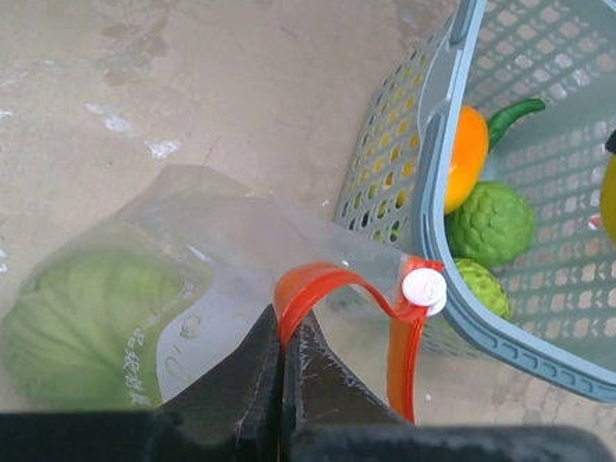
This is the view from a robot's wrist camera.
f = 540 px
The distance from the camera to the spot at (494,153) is 0.536 metres.
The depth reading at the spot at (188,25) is 0.431 metres.
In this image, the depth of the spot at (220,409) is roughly 0.078 metres.
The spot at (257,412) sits 0.077 metres from the camera.
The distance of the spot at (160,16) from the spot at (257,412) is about 0.411 metres.
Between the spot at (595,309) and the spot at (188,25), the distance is 0.376 metres.
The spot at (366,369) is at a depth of 0.435 metres.
